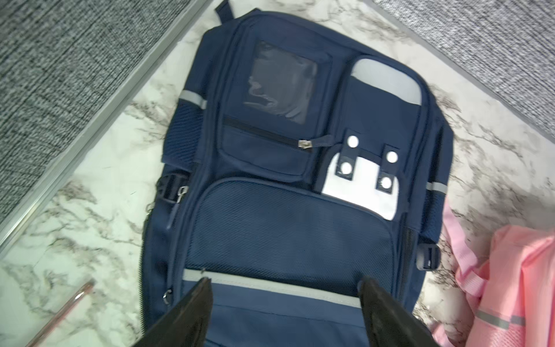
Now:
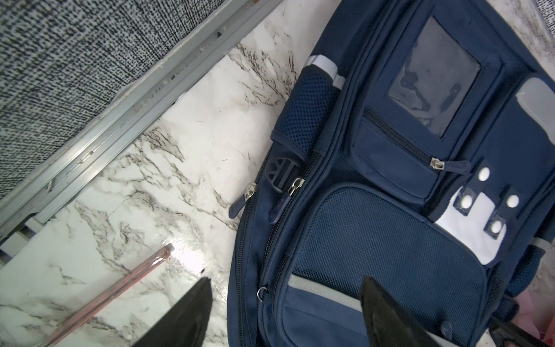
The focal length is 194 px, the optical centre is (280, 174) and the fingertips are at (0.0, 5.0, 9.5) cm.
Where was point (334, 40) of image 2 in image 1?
[189, 77]
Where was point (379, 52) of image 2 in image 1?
[227, 75]
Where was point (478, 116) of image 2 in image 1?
[330, 98]
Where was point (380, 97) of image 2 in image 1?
[236, 106]
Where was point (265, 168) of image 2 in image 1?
[157, 187]
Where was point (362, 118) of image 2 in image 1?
[224, 126]
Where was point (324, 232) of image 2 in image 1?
[212, 225]
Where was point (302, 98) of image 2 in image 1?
[175, 125]
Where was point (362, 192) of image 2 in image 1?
[240, 183]
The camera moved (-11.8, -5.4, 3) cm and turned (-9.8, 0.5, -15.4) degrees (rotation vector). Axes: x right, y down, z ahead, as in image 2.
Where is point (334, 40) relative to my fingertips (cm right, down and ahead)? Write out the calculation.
Match in image 1: (189, 77)
Lens distortion: small
Corrected for the turn = (189, 77) rotated by (9.8, -0.5, 15.4) degrees = (213, 6)
Shift in x = 213 - 334 = -121 px
Pixels from centre = 213 - 280 = -67 px
Depth = (focal length * move right - pixels from centre * move ahead) / shift = (194 * (-11.8) - (-67) * 3) / (-121) = (-2289.2 - (-201)) / (-121) = -2088.2 / (-121) = 17.3 cm
Right of the camera: about 4.8 cm
Down from the camera: about -11.2 cm
Offset = (right, down, depth) - fingertips = (4.8, -11.2, 17.3) - (0.0, 5.0, 9.5) = (4.8, -16.2, 7.8) cm
Between the fingers? no
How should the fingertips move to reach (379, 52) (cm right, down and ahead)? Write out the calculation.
Match in image 1: (227, 75)
Lens distortion: small
Corrected for the turn = (227, 75) rotated by (9.8, -0.5, 15.4) degrees = (255, 16)
Shift in x = 255 - 379 = -124 px
Pixels from centre = 255 - 280 = -25 px
Depth = (focal length * move right - pixels from centre * move ahead) / shift = (194 * (-11.8) - (-25) * 3) / (-124) = (-2289.2 - (-75)) / (-124) = -2214.2 / (-124) = 17.9 cm
Right of the camera: about 9.2 cm
Down from the camera: about -10.5 cm
Offset = (right, down, depth) - fingertips = (9.2, -10.5, 17.9) - (0.0, 5.0, 9.5) = (9.2, -15.5, 8.4) cm
Between the fingers? no
